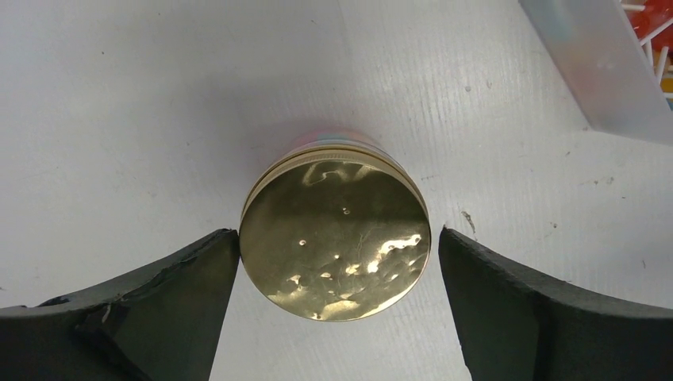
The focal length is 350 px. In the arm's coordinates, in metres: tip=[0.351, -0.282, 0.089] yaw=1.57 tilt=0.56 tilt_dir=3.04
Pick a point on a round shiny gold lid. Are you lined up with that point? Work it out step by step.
Round shiny gold lid: pixel (335, 226)
Going straight down, the gripper lands at: (337, 236)
Error right in the image ≈ -0.001 m
Error up in the image ≈ 0.008 m
Image right, in the arm's axes = (cos(yaw), sin(yaw)) = (cos(1.57), sin(1.57)) = (0.001, 1.000)
Image up, in the arm's axes = (-sin(yaw), cos(yaw)) = (-1.000, 0.001)
Move = error right * image right + error up * image up = -0.001 * (0.001, 1.000) + 0.008 * (-1.000, 0.001) = (-0.008, -0.001) m
Target = tip + move = (0.351, -0.282) + (-0.008, -0.001) = (0.343, -0.283) m
Length of the move = sqrt((-0.008)^2 + (-0.001)^2) = 0.008 m
Lined up (within 0.02 m)? 0.008 < 0.02, so yes
